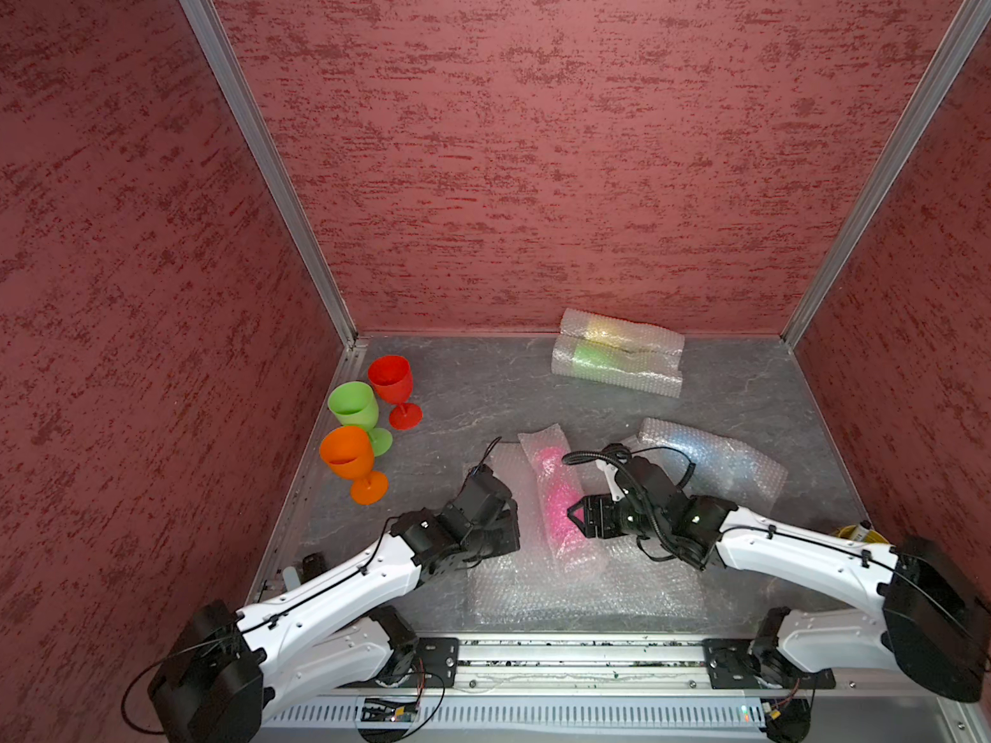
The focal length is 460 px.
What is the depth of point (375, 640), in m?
0.625
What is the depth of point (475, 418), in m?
1.072
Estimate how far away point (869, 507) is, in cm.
98.0
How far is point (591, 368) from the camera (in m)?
1.074
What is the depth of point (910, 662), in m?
0.449
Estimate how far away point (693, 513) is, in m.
0.616
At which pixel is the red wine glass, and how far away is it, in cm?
(391, 379), 92.0 cm
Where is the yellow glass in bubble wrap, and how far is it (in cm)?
(627, 335), 112.7 cm
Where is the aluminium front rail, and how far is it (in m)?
(526, 662), 0.771 m
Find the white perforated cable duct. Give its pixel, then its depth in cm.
(741, 710), 72.1 cm
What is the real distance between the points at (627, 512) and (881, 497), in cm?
60.2
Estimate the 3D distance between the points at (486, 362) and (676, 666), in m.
0.763
